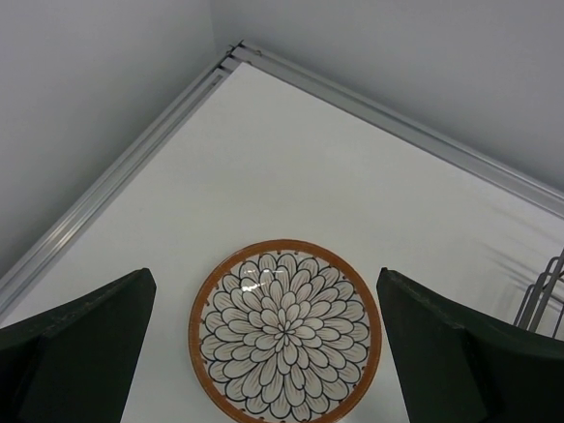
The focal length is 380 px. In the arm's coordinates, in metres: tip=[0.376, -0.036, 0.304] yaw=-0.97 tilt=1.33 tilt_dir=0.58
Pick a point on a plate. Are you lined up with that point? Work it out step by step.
Plate: at (286, 331)
Spot straight below the gripper: (255, 370)
Error right in the image ≈ 0.035 m
Error up in the image ≈ 0.040 m
Image right, in the arm's axes = (cos(yaw), sin(yaw)) = (cos(-0.97), sin(-0.97)) = (0.565, -0.825)
Image up, in the arm's axes = (-sin(yaw), cos(yaw)) = (0.825, 0.565)
Move = error right × image right + error up × image up = 0.035 × (0.565, -0.825) + 0.040 × (0.825, 0.565) = (0.053, -0.006) m
New position = tip + move = (0.376, -0.036) + (0.053, -0.006) = (0.429, -0.042) m
Distance to move = √(0.053² + (-0.006)²) = 0.053 m
Lined up (within 0.02 m)? 0.053 ≥ 0.02, so no
